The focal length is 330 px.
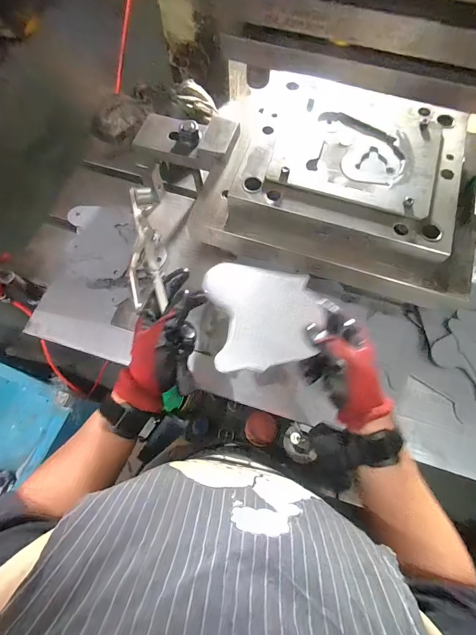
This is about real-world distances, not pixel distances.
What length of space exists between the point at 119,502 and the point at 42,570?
0.069m

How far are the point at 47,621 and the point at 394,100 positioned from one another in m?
0.750

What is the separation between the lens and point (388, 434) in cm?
34.6

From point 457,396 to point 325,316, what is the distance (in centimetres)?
35.0

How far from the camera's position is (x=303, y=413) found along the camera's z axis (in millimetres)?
576

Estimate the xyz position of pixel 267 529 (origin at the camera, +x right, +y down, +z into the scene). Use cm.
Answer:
(2.2, 15.9, 24.5)

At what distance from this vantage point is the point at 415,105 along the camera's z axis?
54.6 cm

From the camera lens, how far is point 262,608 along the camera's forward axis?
0.650 feet

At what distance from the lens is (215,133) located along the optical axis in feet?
1.779

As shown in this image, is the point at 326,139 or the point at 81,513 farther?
the point at 326,139

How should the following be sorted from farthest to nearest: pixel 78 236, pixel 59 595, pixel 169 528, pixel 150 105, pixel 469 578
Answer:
pixel 150 105 → pixel 78 236 → pixel 469 578 → pixel 169 528 → pixel 59 595

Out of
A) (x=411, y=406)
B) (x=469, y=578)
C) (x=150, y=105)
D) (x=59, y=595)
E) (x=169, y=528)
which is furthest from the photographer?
(x=150, y=105)

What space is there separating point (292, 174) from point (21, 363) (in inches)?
63.10

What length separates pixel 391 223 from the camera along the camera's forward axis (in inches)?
18.09

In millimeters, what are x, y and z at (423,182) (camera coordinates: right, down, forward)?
(267, -194, 470)

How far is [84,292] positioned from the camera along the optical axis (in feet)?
1.994

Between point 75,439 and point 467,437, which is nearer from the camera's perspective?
point 75,439

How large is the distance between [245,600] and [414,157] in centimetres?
57.1

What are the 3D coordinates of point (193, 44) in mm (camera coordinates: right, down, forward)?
(-104, -637, 759)

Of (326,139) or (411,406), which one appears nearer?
(326,139)

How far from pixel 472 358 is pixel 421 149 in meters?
0.359

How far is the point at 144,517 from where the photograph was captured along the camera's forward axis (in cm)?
25.1

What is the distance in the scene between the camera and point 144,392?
37.8 centimetres
